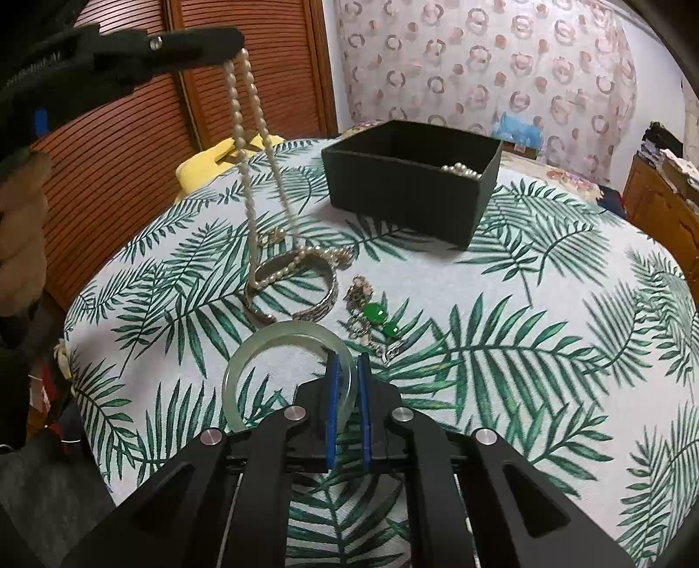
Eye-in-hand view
Tell me the distance from the viewpoint to the tablecloth at x=546, y=306. In millimetres, please. Answer in JSON.

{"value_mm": 142}

How far away from the viewer does the desk at x=546, y=332 sit? In millimetres, please. Answer in JSON.

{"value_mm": 130}

Give the depth of the surface at x=310, y=177 relative to the camera. In millimetres, please. Answer in JSON.

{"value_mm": 295}

Which one is farther, camera-wise: the black box at x=411, y=192 or the surface at x=182, y=375? Answer in JSON.

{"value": "black box at x=411, y=192"}

Estimate the camera's range to the surface at x=183, y=407. In millimetres, please. Answer in JSON.

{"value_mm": 123}

How far is the surface at x=210, y=312 from where the picture was taken? In millimetres, please. Answer in JSON.

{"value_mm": 171}

